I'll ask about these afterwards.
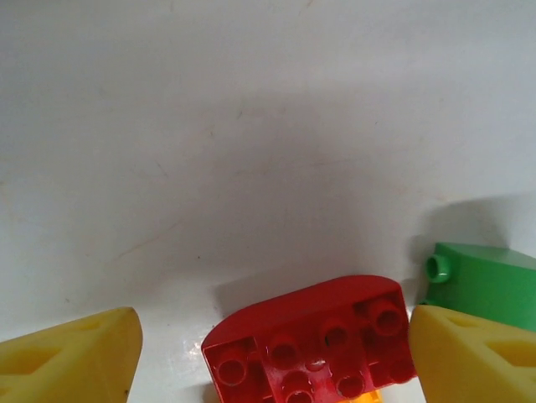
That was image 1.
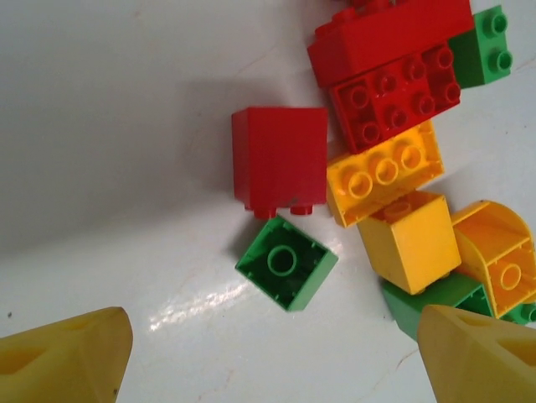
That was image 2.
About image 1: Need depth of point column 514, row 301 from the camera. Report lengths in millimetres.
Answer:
91
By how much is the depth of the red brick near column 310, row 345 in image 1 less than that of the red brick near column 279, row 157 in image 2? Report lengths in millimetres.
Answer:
24
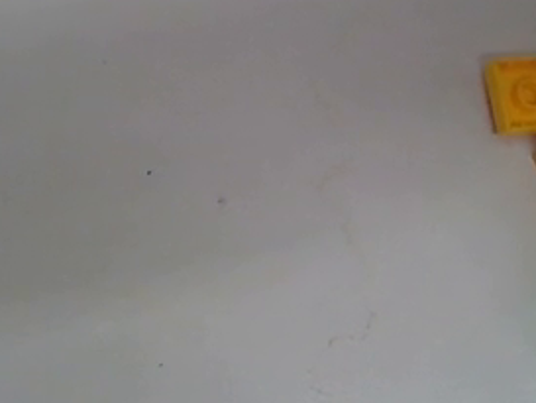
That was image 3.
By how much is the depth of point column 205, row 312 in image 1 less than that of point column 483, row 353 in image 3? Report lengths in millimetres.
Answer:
193
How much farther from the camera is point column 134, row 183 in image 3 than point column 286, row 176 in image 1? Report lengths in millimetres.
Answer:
184
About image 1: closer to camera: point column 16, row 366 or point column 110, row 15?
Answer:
point column 16, row 366
